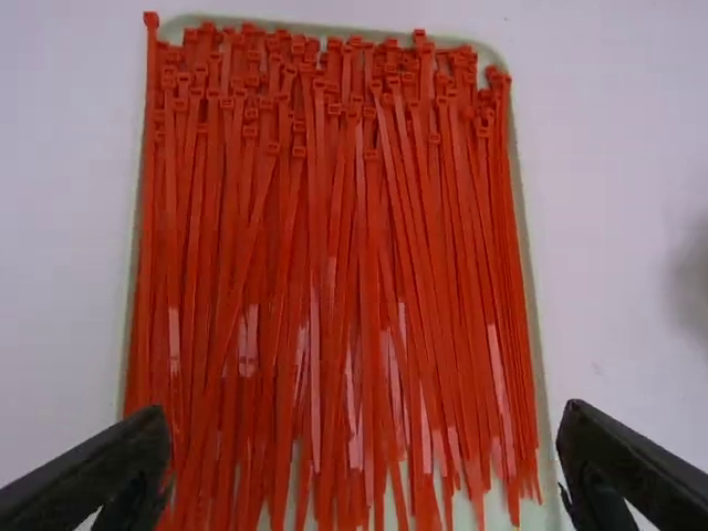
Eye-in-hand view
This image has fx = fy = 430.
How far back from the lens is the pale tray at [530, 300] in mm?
It's roughly 297 mm from the lens.
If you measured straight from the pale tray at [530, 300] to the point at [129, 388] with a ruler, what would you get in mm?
About 258 mm.
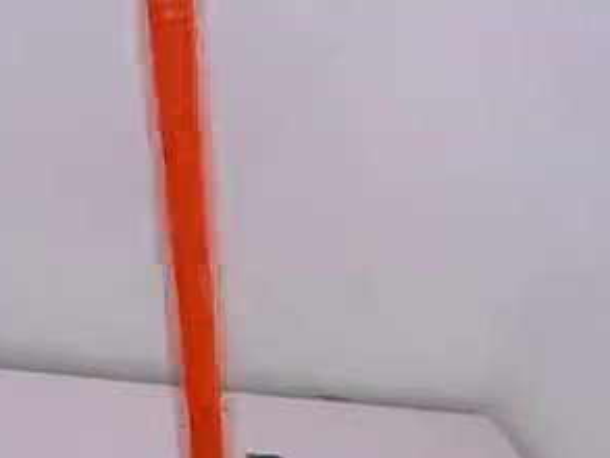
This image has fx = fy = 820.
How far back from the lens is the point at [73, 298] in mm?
It's roughly 595 mm from the lens.
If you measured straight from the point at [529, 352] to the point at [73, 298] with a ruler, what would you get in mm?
About 550 mm.
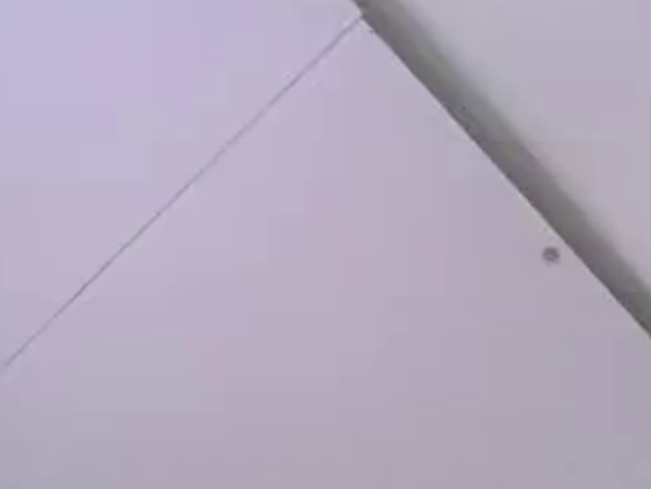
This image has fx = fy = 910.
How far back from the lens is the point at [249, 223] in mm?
It's roughly 891 mm from the lens.
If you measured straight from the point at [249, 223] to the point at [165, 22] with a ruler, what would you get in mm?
About 202 mm.
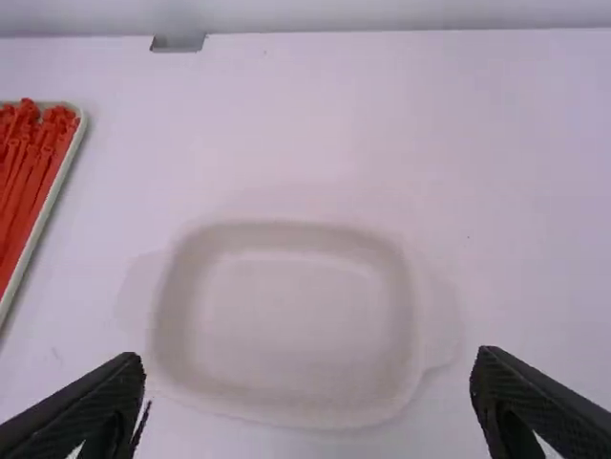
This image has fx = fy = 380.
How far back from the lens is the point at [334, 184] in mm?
It's roughly 346 mm from the lens.
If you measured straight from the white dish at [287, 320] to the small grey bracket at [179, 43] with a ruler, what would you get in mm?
About 364 mm.
